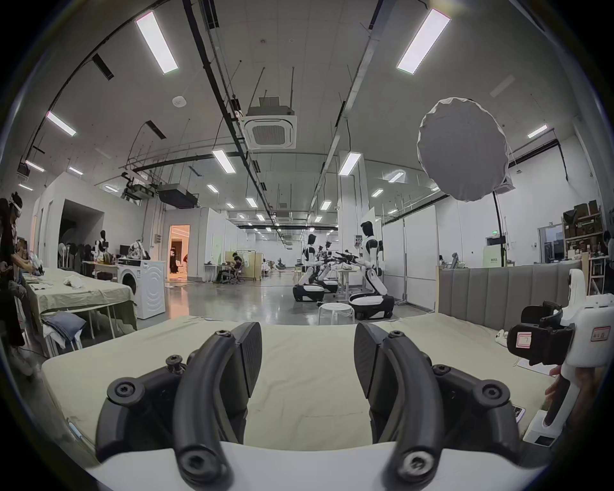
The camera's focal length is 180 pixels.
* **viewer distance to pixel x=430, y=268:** 2.58 m
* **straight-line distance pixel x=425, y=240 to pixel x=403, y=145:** 4.94 m
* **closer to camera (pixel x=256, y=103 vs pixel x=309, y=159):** Pixel x=256, y=103
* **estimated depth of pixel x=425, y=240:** 2.75 m
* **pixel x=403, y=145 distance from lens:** 5.59 m
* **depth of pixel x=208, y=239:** 6.82 m
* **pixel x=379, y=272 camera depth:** 2.82 m
